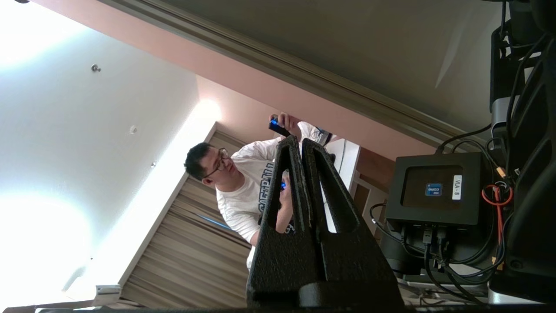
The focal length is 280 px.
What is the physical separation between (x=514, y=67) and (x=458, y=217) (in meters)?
0.30

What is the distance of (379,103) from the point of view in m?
1.01

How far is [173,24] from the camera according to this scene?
1.01 m

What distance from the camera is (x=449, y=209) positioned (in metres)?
0.39

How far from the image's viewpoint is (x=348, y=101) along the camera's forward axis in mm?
1006

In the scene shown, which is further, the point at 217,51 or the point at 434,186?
the point at 217,51

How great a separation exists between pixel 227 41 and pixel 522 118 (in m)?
0.91

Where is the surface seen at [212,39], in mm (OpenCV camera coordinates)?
(-244, -422, 1009)

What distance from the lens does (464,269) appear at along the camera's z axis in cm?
38.5

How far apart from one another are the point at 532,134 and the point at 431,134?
733mm

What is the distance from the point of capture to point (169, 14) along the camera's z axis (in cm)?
100.4

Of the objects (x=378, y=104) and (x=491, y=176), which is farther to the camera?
(x=378, y=104)

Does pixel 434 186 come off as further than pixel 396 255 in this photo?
No

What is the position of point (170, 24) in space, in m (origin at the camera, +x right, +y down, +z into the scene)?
(-0.395, -0.478, 1.009)

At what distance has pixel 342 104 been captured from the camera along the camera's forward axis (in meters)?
1.01

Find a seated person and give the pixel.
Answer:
[243, 187]

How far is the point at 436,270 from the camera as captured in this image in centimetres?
43.8

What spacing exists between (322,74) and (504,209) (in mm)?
748
